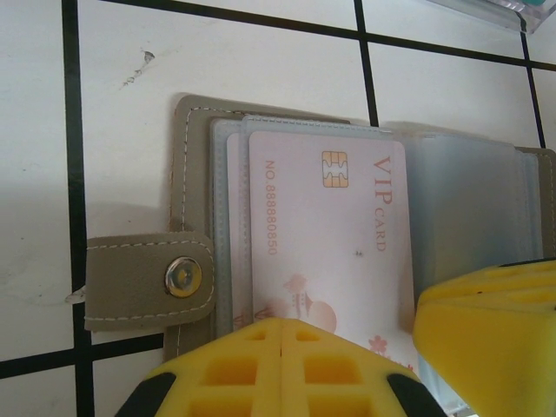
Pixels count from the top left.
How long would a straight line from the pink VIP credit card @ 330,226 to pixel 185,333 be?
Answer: About 51 mm.
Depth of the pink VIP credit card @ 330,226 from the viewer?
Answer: Somewhere near 104 mm.
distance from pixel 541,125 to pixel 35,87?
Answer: Just about 210 mm.
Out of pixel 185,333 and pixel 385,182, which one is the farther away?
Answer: It's pixel 385,182.
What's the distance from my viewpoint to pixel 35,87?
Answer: That's 90 mm.
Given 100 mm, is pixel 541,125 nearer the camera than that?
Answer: no
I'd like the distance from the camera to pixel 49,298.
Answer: Approximately 85 mm.
